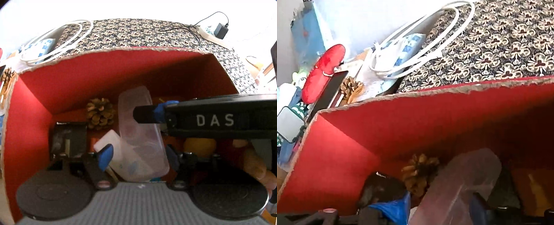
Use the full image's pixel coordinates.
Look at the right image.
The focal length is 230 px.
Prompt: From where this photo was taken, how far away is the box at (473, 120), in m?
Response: About 0.17m.

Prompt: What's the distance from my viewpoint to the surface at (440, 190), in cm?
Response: About 21cm.

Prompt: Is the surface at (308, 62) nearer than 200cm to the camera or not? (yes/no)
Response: Yes.

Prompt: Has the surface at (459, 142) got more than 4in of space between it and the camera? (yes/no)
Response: Yes.

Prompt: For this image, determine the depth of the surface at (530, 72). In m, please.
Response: About 0.28m.

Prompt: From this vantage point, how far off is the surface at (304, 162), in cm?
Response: About 24cm.

